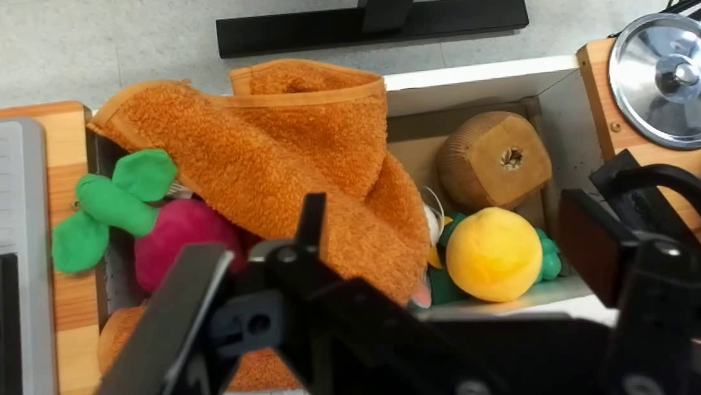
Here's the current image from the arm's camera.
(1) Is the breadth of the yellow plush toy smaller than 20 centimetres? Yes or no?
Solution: Yes.
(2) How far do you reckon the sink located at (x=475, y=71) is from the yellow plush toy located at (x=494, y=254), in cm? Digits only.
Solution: 12.6
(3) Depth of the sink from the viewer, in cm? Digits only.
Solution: 32.8
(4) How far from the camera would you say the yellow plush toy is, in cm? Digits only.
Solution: 30.7
